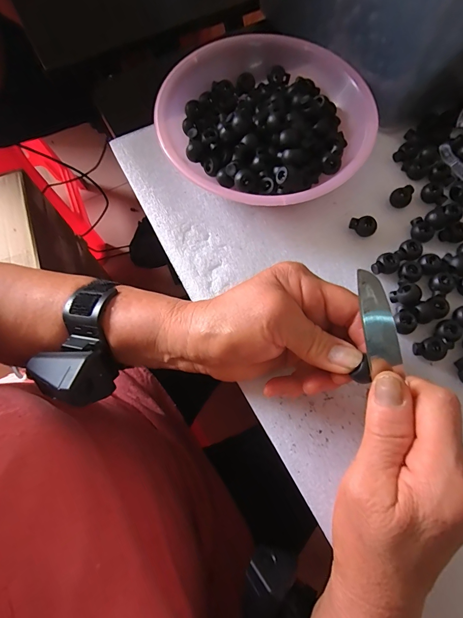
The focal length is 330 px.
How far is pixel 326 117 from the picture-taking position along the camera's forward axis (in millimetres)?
309

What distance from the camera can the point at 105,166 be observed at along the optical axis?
3.881ft

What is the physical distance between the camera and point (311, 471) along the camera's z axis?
0.234 meters

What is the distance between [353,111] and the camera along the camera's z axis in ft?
1.019

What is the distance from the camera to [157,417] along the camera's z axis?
0.398m

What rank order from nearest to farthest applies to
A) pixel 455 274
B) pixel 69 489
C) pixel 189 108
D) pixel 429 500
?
pixel 429 500 → pixel 69 489 → pixel 455 274 → pixel 189 108

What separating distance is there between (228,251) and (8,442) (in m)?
0.204

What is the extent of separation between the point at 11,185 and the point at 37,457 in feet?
2.016

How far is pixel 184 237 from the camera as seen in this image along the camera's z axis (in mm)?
299

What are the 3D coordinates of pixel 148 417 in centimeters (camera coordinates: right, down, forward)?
(-9.8, 12.8, 39.1)

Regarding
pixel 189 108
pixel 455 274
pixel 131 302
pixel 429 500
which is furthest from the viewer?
pixel 189 108

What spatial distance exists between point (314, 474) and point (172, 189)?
268 millimetres

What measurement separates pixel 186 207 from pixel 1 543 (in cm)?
26.2

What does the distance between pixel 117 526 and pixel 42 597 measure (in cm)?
5.3

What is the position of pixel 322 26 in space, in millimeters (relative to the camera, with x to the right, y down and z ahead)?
(89, -274, 324)

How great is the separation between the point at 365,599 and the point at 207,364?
147mm

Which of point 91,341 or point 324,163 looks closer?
point 91,341

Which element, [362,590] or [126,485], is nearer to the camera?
[362,590]

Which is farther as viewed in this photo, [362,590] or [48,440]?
[48,440]

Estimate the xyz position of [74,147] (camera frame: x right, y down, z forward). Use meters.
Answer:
(-0.613, -0.629, 1.299)

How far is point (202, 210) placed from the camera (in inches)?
11.95

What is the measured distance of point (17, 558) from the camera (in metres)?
0.167

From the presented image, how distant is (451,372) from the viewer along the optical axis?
25.8cm
